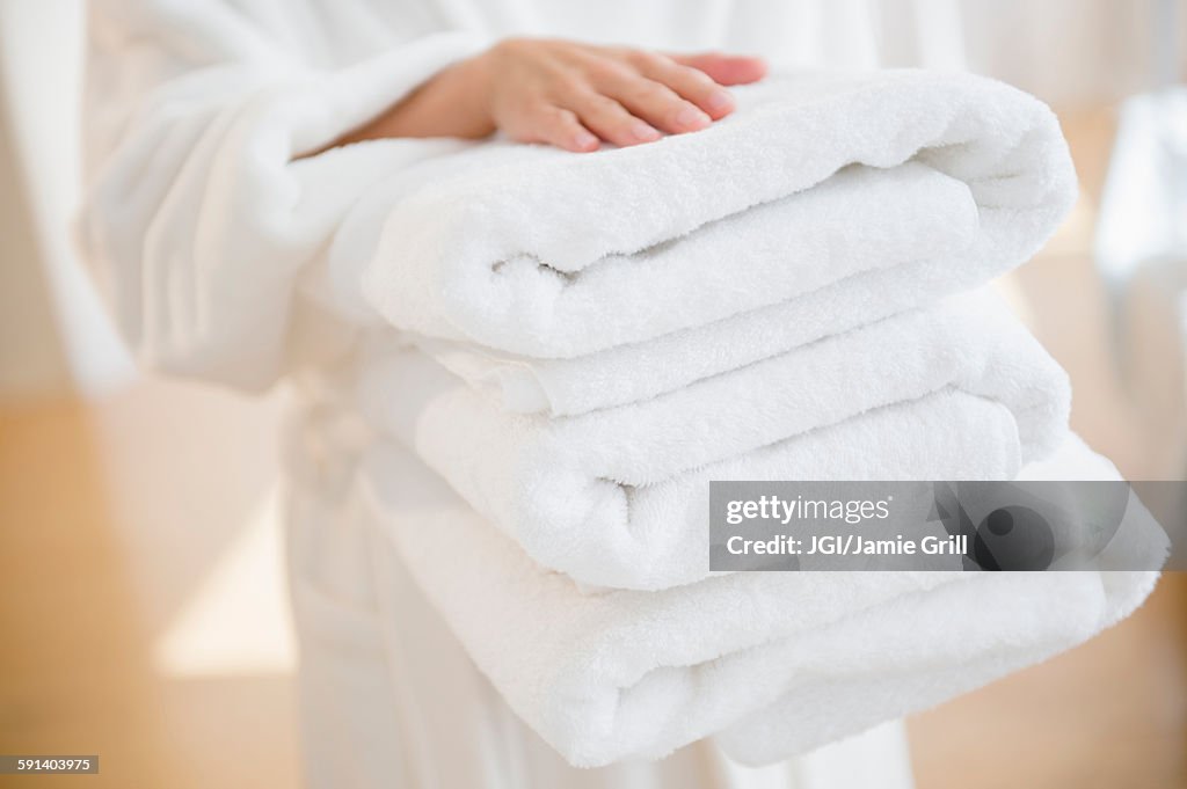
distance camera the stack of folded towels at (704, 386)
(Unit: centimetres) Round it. 84
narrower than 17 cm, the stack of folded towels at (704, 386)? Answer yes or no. no
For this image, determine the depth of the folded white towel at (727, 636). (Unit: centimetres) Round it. 86
